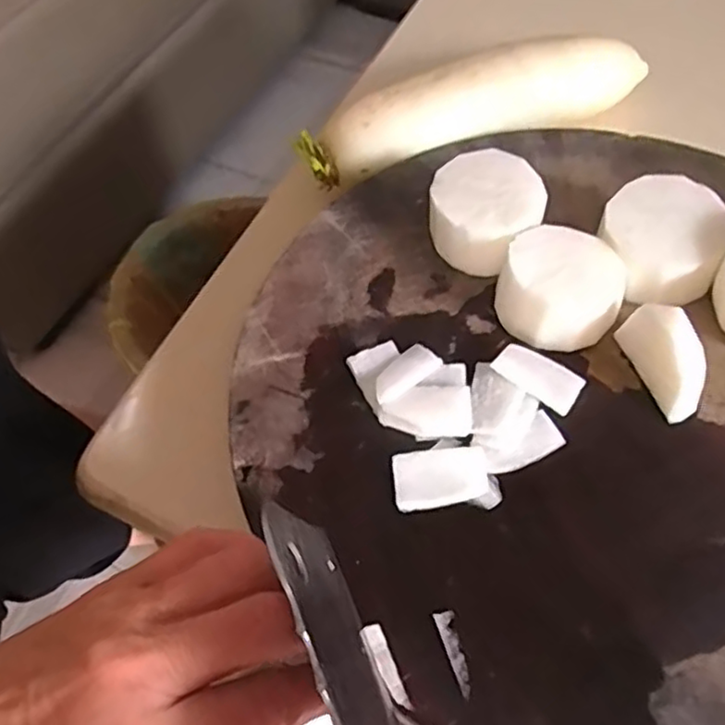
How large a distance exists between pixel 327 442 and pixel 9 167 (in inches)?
26.64

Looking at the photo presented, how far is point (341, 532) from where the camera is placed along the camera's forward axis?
26.4 cm

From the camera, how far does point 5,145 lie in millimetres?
754

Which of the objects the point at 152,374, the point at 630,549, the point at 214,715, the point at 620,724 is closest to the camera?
the point at 214,715

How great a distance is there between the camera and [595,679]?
231 millimetres

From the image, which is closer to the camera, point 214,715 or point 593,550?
point 214,715

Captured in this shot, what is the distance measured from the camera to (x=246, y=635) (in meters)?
0.201

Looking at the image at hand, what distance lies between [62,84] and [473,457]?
0.735 meters

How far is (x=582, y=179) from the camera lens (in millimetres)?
354

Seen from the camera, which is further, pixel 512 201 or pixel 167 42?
pixel 167 42

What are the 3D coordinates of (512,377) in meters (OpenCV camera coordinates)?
(0.065, 0.007, 0.290)

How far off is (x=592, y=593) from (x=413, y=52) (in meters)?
0.413

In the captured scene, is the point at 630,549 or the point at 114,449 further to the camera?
the point at 114,449

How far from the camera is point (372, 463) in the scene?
0.913 feet

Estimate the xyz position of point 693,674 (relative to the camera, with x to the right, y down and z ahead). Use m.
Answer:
(0.112, 0.106, 0.229)

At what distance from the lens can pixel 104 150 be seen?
87.3 centimetres

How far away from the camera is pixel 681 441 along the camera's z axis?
27.5 centimetres

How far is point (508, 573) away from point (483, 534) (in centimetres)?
1.7

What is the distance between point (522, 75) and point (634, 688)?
1.027ft

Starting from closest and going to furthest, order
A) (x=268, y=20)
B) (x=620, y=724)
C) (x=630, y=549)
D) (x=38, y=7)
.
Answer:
(x=620, y=724) → (x=630, y=549) → (x=38, y=7) → (x=268, y=20)

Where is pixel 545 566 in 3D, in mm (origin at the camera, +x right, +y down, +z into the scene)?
(68, 76, 252)

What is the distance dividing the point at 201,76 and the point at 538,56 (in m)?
0.754

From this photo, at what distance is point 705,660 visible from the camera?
0.231 metres
